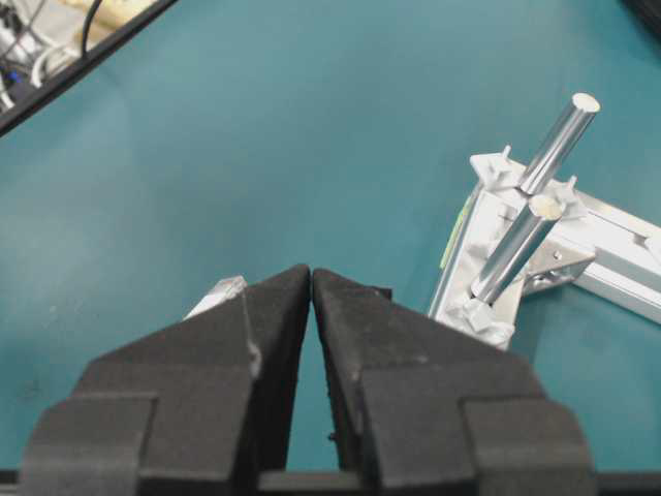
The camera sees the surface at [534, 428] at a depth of 73 mm.
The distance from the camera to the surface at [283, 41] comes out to 405 mm.
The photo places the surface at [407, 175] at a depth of 349 mm.
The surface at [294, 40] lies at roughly 408 mm from the camera.
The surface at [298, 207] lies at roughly 321 mm from the camera.
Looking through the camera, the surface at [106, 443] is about 70 mm away.
